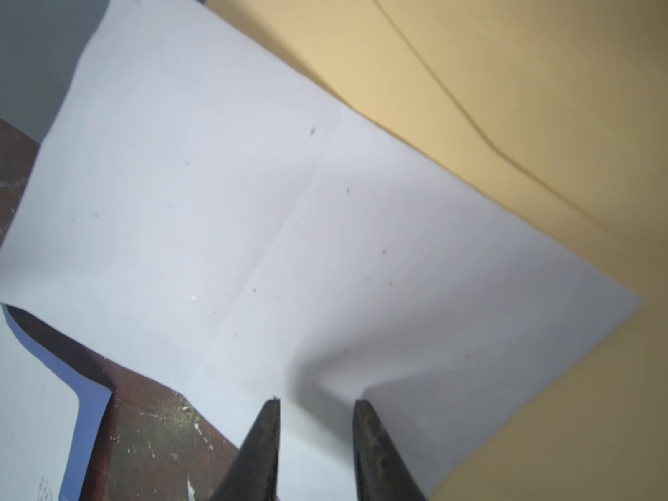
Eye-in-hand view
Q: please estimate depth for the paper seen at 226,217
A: About 10.2 cm from the camera.
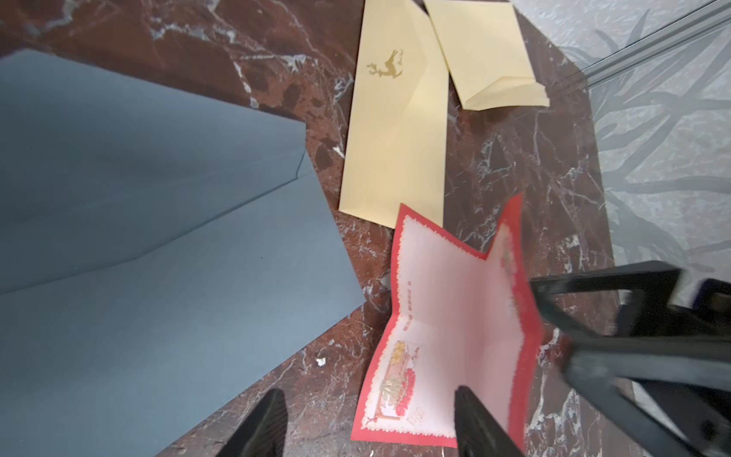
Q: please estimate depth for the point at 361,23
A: About 25.4 cm from the camera.
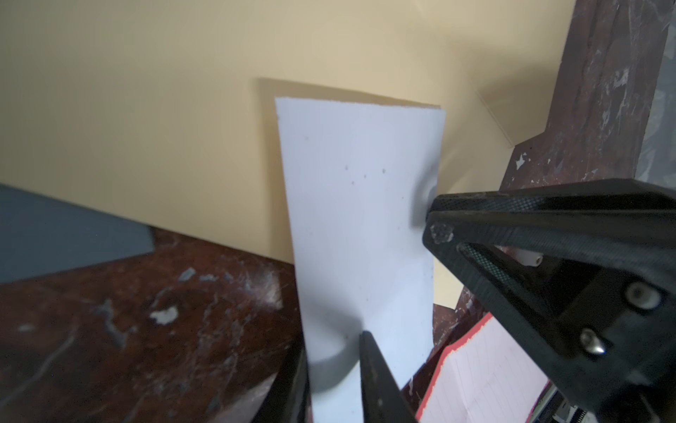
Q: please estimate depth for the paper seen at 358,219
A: About 9.0 cm from the camera.
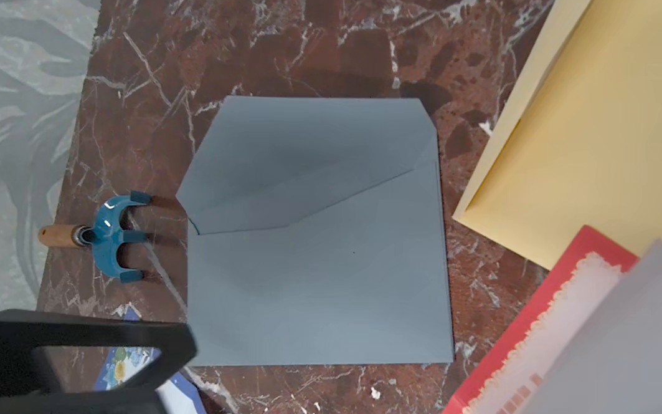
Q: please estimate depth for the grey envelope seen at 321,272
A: About 25.0 cm from the camera.
